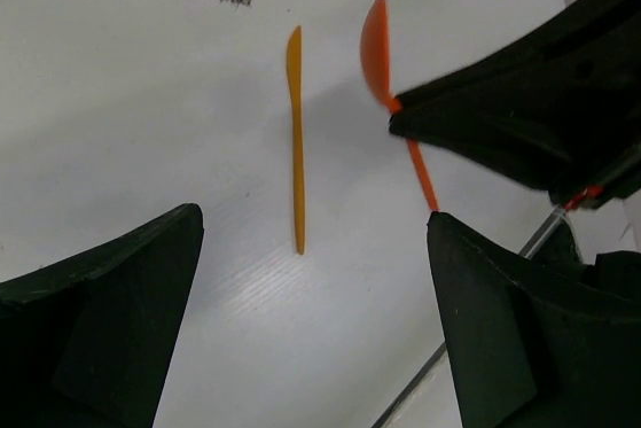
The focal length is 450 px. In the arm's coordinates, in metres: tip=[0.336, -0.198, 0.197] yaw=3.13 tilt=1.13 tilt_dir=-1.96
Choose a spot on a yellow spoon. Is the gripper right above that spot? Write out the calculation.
Yellow spoon: at (296, 41)
Where the gripper would land: (150, 216)
Error right in the picture ~ 0.109 m
Error up in the picture ~ 0.146 m
Picture right, in the arm's axes = (cos(yaw), sin(yaw)) = (cos(3.13), sin(3.13)) = (-1.000, 0.012)
Picture up, in the arm's axes = (-sin(yaw), cos(yaw)) = (-0.012, -1.000)
Move = error right * picture right + error up * picture up = 0.109 * (-1.000, 0.012) + 0.146 * (-0.012, -1.000) = (-0.111, -0.145) m
New position = tip + move = (0.336, -0.198) + (-0.111, -0.145) = (0.225, -0.343) m
Length of the move = sqrt((-0.111)**2 + (-0.145)**2) = 0.183 m
Lined up (within 0.02 m)? 0.183 >= 0.02, so no
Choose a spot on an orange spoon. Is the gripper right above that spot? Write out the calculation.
Orange spoon: at (374, 36)
Where the gripper would land: (150, 216)
Error right in the picture ~ 0.028 m
Error up in the picture ~ 0.070 m
Picture right, in the arm's axes = (cos(yaw), sin(yaw)) = (cos(3.13), sin(3.13)) = (-1.000, 0.012)
Picture up, in the arm's axes = (-sin(yaw), cos(yaw)) = (-0.012, -1.000)
Move = error right * picture right + error up * picture up = 0.028 * (-1.000, 0.012) + 0.070 * (-0.012, -1.000) = (-0.029, -0.070) m
New position = tip + move = (0.336, -0.198) + (-0.029, -0.070) = (0.307, -0.268) m
Length of the move = sqrt((-0.029)**2 + (-0.070)**2) = 0.076 m
Lined up (within 0.02 m)? 0.076 >= 0.02, so no
